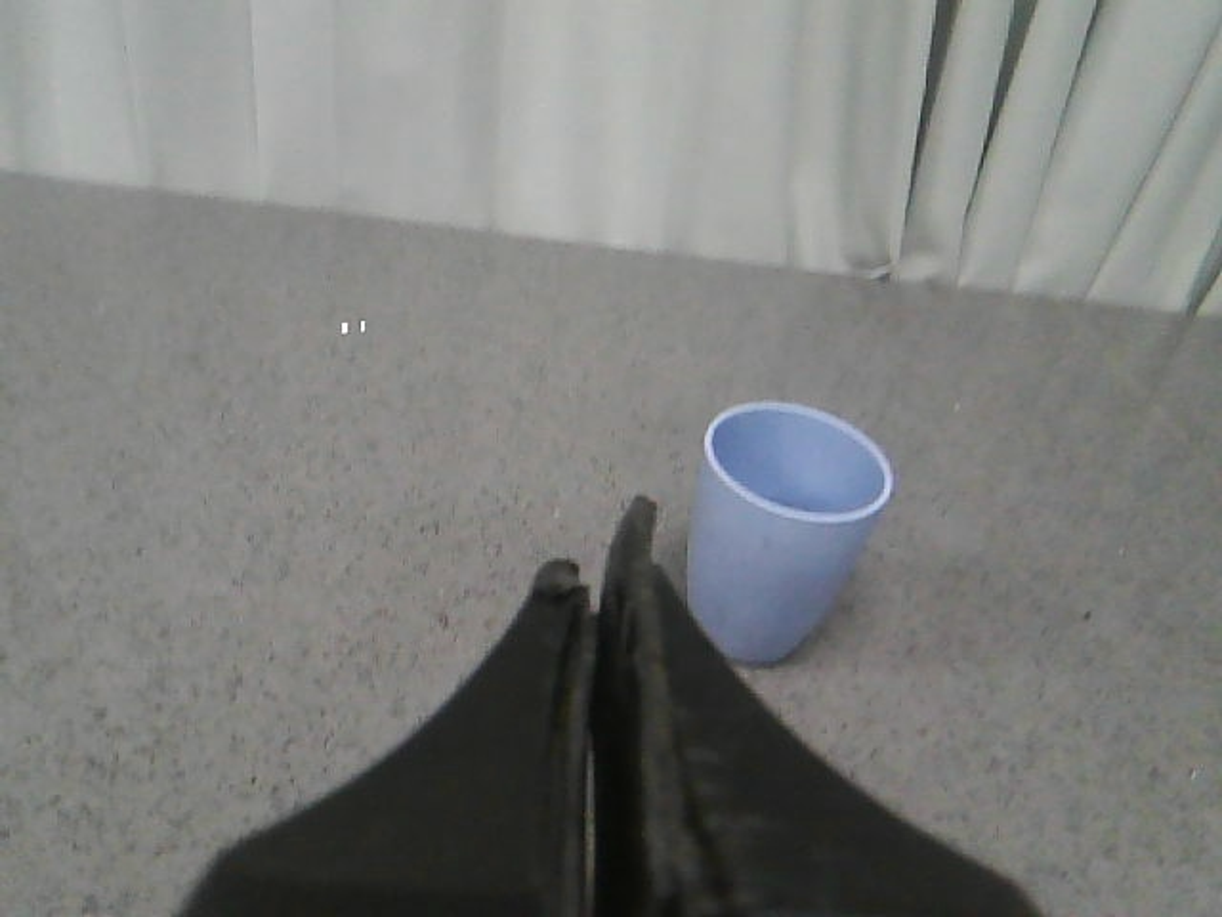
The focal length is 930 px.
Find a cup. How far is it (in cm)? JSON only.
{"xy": [795, 486], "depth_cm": 43.8}
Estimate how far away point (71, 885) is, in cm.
31.6
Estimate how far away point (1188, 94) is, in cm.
72.3
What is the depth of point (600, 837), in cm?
9.3
